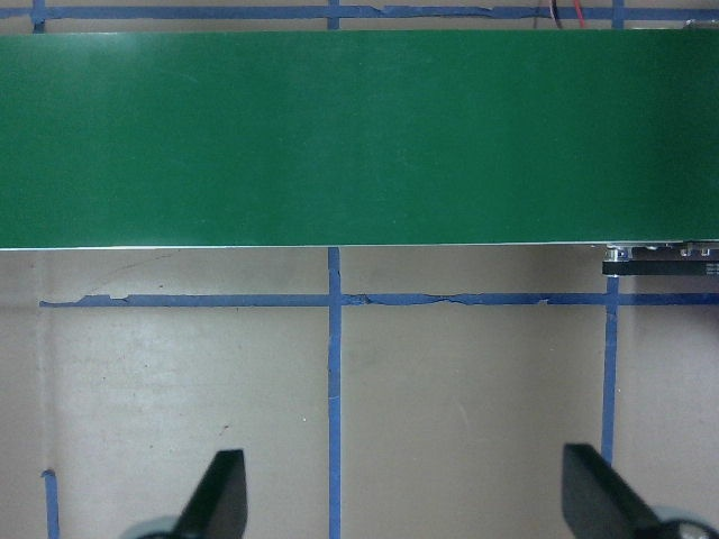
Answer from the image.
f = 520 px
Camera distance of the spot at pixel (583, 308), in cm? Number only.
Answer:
44.9
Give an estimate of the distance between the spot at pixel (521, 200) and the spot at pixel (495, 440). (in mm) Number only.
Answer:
219
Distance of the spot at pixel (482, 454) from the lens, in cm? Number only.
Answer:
45.6
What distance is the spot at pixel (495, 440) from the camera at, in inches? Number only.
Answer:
17.9
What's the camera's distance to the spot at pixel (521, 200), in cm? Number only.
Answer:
36.8
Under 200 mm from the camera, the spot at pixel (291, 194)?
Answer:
Nope.
